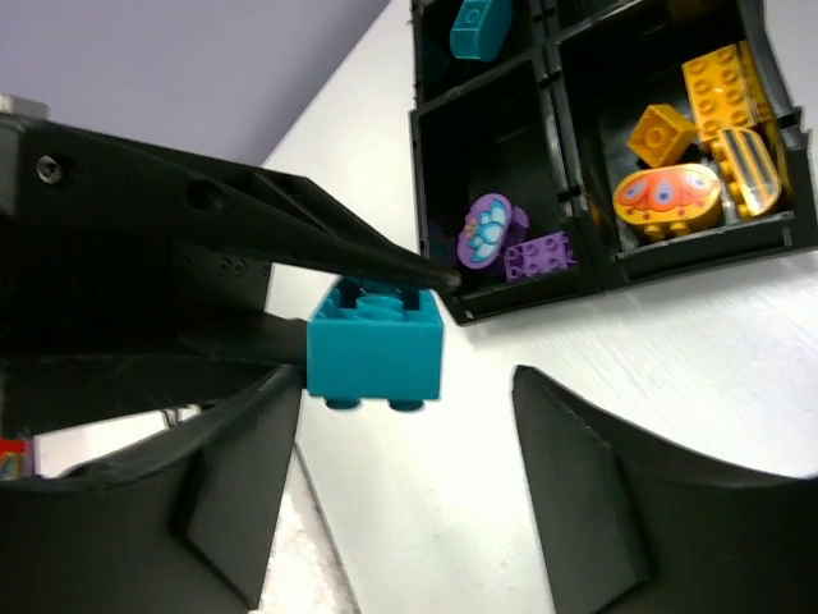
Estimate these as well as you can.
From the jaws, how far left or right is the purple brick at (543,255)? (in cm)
right: 10.5
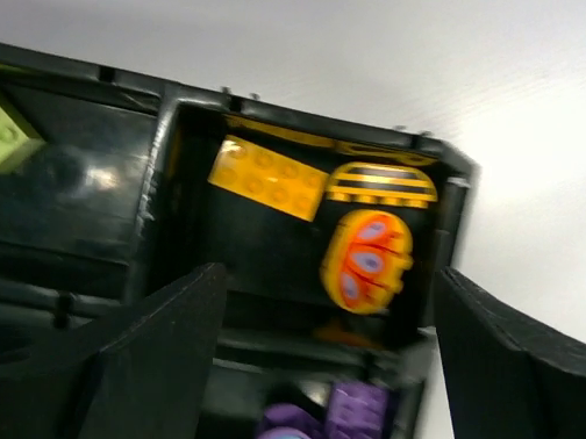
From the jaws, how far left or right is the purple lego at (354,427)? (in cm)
right: 1.2
